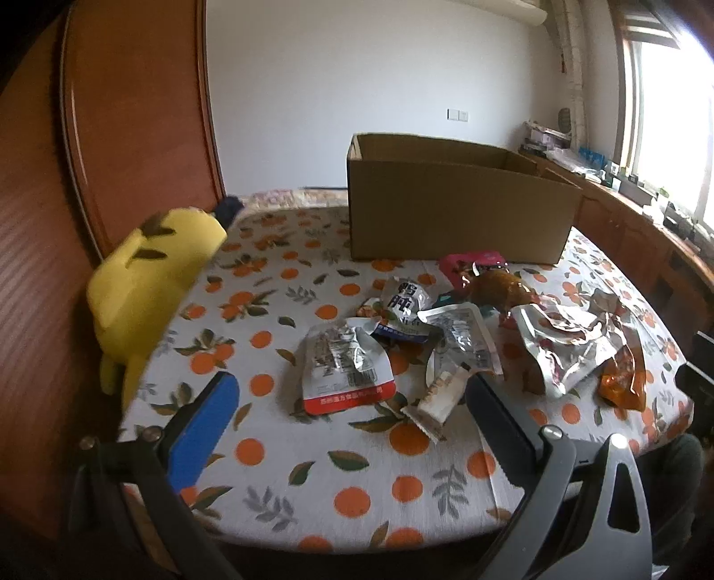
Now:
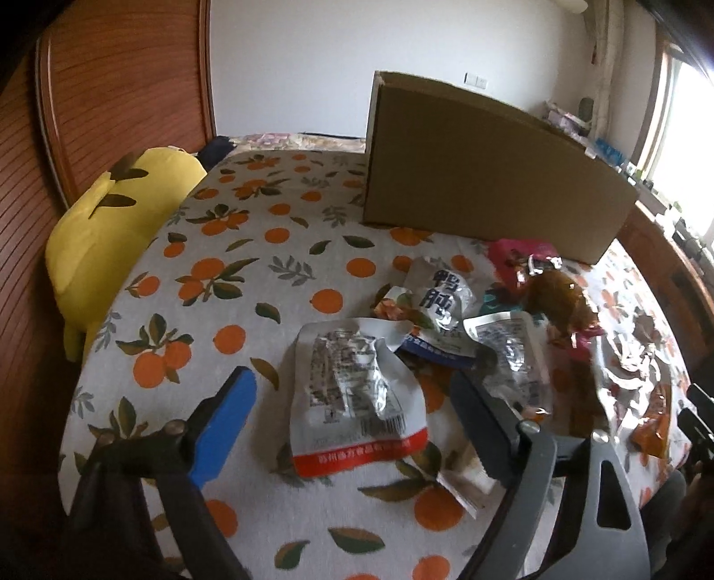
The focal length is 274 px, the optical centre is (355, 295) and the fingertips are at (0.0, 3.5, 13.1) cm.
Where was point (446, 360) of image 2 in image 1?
[406, 338]
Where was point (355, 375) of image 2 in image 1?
[342, 346]
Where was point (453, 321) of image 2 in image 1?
[413, 315]
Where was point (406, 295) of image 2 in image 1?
[379, 302]
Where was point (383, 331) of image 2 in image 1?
[362, 323]
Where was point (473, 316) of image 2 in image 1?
[426, 309]
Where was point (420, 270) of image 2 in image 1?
[391, 286]
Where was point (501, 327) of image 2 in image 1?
[450, 315]
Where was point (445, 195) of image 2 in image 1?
[407, 231]
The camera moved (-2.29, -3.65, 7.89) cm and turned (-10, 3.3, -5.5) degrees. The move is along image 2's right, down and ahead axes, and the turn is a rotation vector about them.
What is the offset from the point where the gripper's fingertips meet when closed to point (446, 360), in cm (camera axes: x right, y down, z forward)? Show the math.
In image 1: (406, 338)
Lens distortion: small
Without the rotation = (406, 338) rotated by (10, -3.3, 5.5) degrees = (387, 294)
Disparity in y = 294 - 360 = -66 px
Pixels from centre = 294 - 295 = -1 px
Depth = (focal length · move down - pixels from centre · move ahead) / disparity = (274 · (-3.65) - (-1) · 7.89) / (-66) = (-1000.1 - (-7.89)) / (-66) = -992.21 / (-66) = 15.0 cm
Right of the camera ≈ 5.3 cm
Down from the camera ≈ 3.7 cm
Offset = (right, down, depth) - fingertips = (5.3, 3.7, 15.0) - (0.0, 3.5, 13.1) = (5.3, 0.2, 1.9) cm
Would closing now pinch that exact spot? no
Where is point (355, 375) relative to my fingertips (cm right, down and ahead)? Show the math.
In image 1: (342, 346)
Lens distortion: small
Without the rotation = (342, 346) rotated by (10, -3.3, 5.5) degrees = (324, 296)
Disparity in y = 296 - 375 = -79 px
Pixels from centre = 296 - 295 = 1 px
Depth = (focal length · move down - pixels from centre · move ahead) / disparity = (274 · (-3.65) - 1 · 7.89) / (-79) = (-1000.1 - 7.89) / (-79) = -1007.99 / (-79) = 12.8 cm
Right of the camera = (x - centre x) · depth / focal length = (355 - 355) · 12.8 / 274 = 0.0 cm
Down from the camera = (y - centre y) · depth / focal length = (375 - 295) · 12.8 / 274 = 3.7 cm
Offset = (right, down, depth) - fingertips = (0.0, 3.7, 12.8) - (0.0, 3.5, 13.1) = (0.0, 0.2, -0.3) cm
Would closing now pinch that exact spot? yes
